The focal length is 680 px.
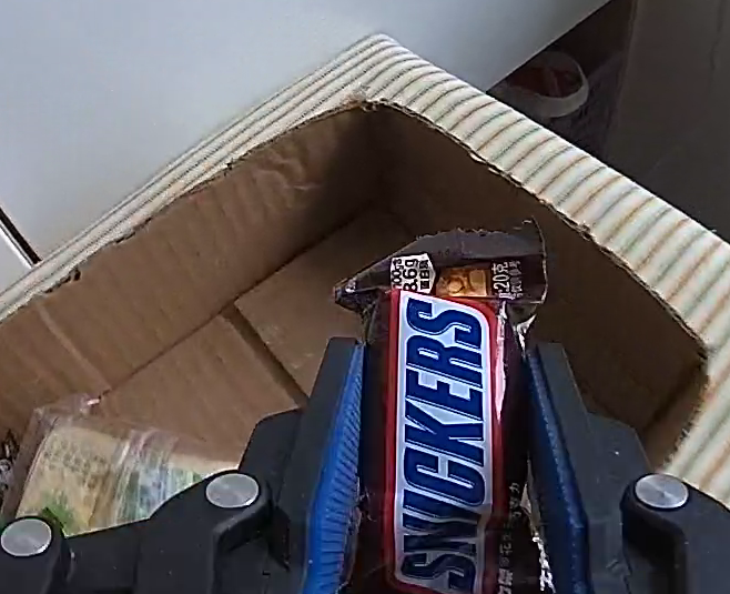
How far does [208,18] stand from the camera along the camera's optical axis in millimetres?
300

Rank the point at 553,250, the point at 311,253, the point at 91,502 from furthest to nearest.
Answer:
1. the point at 311,253
2. the point at 553,250
3. the point at 91,502

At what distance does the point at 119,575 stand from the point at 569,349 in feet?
0.638

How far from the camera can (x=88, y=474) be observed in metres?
0.197

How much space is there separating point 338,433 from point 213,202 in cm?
16.4

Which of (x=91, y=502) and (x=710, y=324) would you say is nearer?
(x=91, y=502)

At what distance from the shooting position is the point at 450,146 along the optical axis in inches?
9.28

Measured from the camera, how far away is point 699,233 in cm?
27.4

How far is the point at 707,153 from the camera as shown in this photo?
68.8 cm

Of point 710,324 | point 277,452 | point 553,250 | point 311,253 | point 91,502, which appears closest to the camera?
point 277,452

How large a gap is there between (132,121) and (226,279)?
10.2 centimetres

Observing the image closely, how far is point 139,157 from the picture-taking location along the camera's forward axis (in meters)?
0.326

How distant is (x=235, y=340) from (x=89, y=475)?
9.1cm

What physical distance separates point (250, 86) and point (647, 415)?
25.5 cm

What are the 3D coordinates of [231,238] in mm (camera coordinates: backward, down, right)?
(-259, -22, -51)

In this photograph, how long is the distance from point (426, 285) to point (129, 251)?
141 millimetres

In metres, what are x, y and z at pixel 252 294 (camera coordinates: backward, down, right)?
(-0.278, 0.000, -0.046)

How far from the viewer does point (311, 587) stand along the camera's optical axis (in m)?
0.076

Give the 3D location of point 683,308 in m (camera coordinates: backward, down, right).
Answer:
(-0.256, 0.008, 0.128)

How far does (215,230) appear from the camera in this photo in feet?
0.826

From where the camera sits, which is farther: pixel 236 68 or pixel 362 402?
pixel 236 68

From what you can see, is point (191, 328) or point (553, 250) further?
point (191, 328)

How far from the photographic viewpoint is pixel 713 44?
0.589 metres
